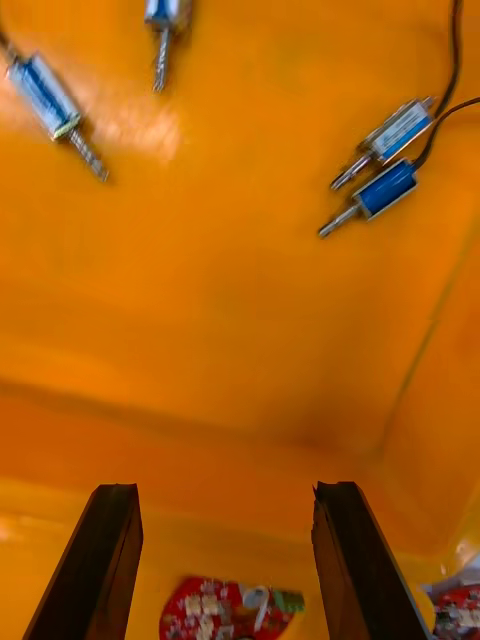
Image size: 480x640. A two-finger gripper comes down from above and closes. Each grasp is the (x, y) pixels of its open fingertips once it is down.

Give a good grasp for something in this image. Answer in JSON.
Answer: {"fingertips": [[311, 204], [430, 97]]}

